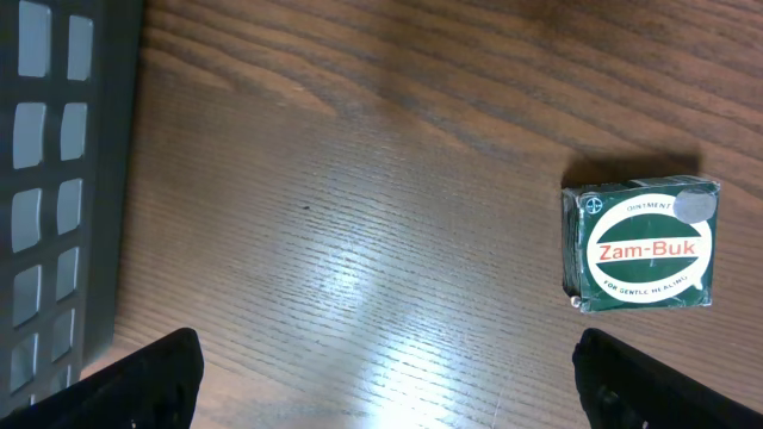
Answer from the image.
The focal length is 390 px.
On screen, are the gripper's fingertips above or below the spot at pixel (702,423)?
The gripper's fingertips appear above the spot at pixel (702,423) in the frame.

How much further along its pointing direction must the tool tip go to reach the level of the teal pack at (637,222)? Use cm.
Around 9.3 cm forward.

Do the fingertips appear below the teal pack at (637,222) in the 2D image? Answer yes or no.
Yes.

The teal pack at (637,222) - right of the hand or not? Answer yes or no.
Yes

